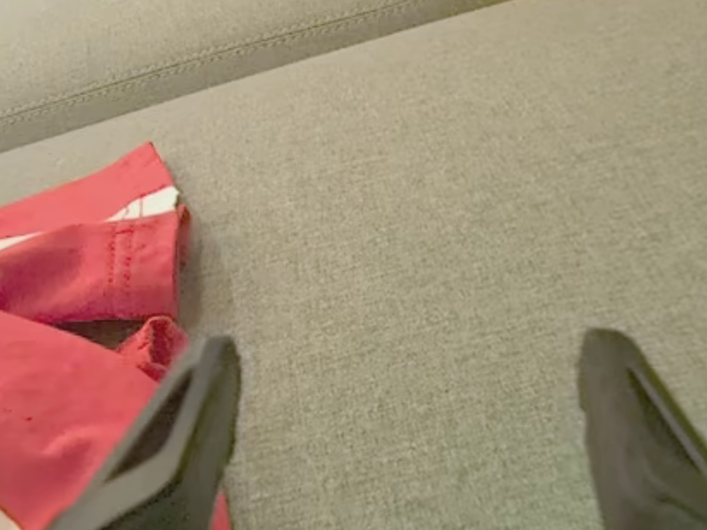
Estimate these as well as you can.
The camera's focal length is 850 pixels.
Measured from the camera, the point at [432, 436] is 20.3 cm away.
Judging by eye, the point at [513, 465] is 19.1 cm from the camera.
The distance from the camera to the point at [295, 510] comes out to 19.9 cm.
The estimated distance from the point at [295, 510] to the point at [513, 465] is 5.0 cm.
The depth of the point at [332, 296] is 25.4 cm.
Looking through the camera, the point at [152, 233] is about 24.2 cm away.
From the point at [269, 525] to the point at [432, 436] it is 4.2 cm.
